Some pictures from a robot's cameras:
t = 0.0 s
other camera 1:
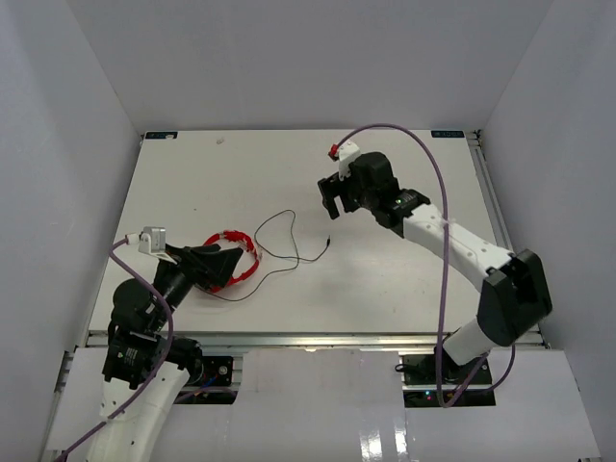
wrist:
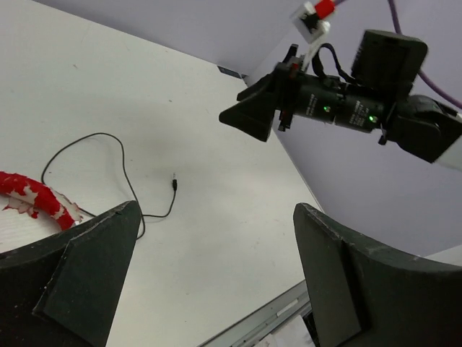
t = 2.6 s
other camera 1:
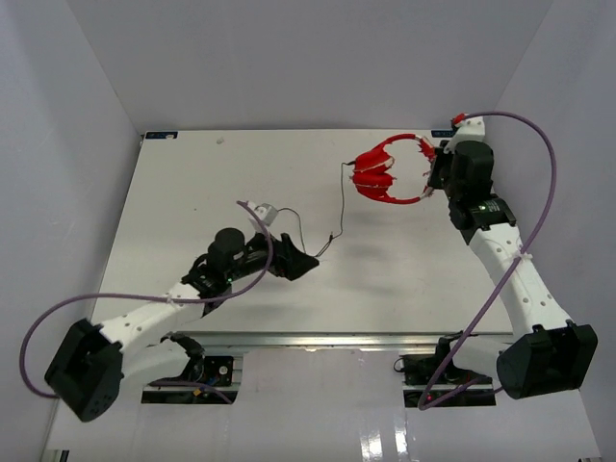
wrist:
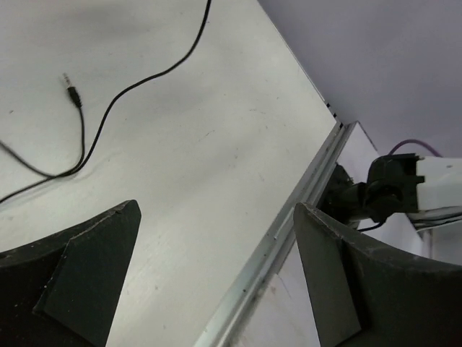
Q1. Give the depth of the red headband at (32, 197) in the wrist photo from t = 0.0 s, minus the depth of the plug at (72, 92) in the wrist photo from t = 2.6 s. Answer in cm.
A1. 5.5

